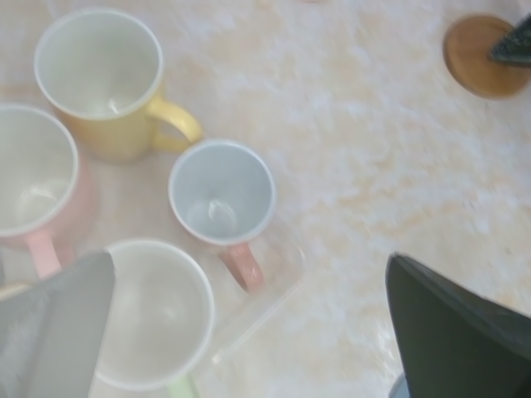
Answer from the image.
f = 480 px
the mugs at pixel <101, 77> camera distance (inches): 14.7
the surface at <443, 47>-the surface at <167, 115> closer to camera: surface at <167, 115>
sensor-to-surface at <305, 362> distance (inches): 14.5
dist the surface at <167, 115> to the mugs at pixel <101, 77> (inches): 4.0
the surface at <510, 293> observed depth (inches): 16.1
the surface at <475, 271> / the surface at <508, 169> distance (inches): 4.1
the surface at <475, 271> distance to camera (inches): 16.2
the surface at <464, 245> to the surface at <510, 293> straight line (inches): 2.1
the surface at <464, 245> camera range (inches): 16.4
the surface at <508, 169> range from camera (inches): 17.5
